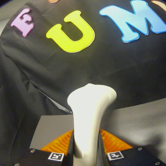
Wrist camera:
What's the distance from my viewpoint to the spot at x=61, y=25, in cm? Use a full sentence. The spot at x=61, y=25 lies at roughly 47.6 centimetres from the camera.
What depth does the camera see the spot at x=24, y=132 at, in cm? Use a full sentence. The camera is separated from the spot at x=24, y=132 by 63.2 centimetres.
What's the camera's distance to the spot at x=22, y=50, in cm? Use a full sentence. The spot at x=22, y=50 lies at roughly 62.9 centimetres from the camera.
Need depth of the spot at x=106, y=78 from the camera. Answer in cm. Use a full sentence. The camera sees the spot at x=106, y=78 at a depth of 63.7 centimetres.
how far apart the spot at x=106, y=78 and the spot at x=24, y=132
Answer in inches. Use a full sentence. As the crow flies, the spot at x=106, y=78 to the spot at x=24, y=132 is 37.4 inches.
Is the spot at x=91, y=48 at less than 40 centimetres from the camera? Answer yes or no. No
